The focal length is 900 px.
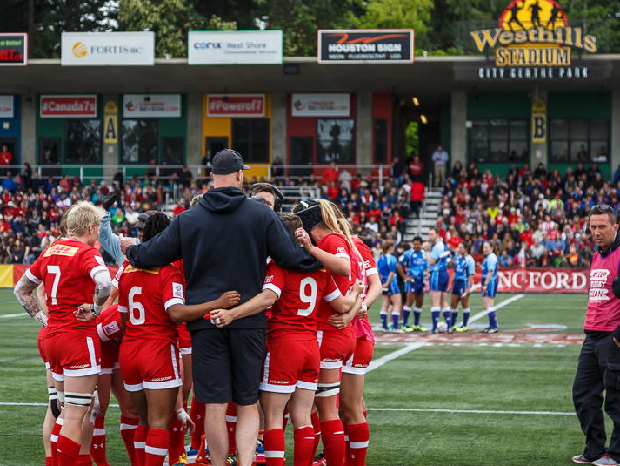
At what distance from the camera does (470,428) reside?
838 cm

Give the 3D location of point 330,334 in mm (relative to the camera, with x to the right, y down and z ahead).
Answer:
(139, 680, 6025)

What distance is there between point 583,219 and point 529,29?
26.0 feet

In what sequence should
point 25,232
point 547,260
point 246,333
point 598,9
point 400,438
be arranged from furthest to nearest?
point 598,9
point 25,232
point 547,260
point 400,438
point 246,333

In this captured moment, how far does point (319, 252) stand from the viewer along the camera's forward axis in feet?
19.0

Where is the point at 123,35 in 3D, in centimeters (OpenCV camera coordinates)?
(-757, -798, 3681)

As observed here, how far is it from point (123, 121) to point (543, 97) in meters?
19.4

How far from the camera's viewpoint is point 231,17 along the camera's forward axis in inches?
2105

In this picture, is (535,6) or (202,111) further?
(202,111)

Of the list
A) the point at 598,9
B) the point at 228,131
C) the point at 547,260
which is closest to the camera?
the point at 547,260

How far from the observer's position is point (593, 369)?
7279mm

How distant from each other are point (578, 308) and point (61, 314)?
18.8 m

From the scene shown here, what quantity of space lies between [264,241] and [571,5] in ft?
167

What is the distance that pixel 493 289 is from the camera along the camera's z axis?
1777 centimetres

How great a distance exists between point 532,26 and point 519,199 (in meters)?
6.80

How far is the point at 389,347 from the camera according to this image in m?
15.1

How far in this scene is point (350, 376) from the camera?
6.26m

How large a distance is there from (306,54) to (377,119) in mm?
10350

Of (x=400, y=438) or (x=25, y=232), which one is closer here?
(x=400, y=438)

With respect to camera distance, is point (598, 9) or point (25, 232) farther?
point (598, 9)

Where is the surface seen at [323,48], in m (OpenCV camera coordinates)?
(0.52, -7.27, 35.86)

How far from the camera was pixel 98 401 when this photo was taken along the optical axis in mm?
6310

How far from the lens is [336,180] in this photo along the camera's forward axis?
38.5 m
